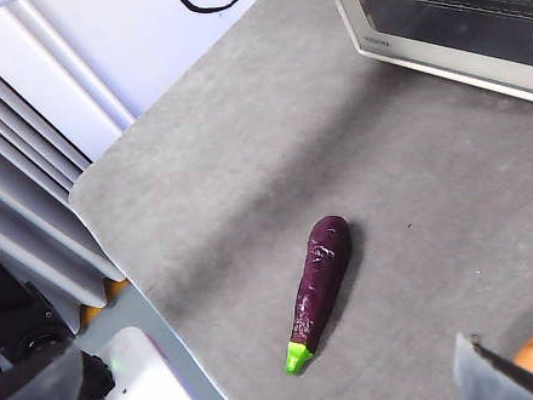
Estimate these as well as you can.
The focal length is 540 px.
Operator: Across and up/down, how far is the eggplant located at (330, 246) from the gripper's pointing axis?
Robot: right 5.5 centimetres; down 12.5 centimetres
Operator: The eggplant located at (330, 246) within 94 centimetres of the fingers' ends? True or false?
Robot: true
